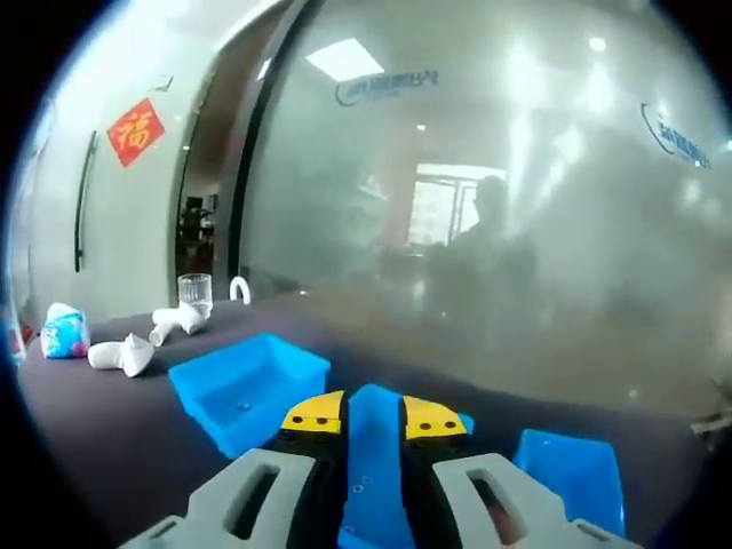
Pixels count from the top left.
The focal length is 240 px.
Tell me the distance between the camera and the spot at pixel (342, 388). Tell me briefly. Close to 303mm.
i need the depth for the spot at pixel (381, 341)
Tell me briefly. 448mm, roughly.
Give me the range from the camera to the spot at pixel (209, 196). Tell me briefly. Around 967mm.
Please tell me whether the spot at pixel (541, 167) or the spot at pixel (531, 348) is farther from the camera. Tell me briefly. The spot at pixel (531, 348) is further away.
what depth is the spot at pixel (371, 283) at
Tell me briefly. Its depth is about 442mm.
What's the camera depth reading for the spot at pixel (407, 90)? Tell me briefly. The spot at pixel (407, 90) sits about 349mm away.
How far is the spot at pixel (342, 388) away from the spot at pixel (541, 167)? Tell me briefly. About 429mm apart.
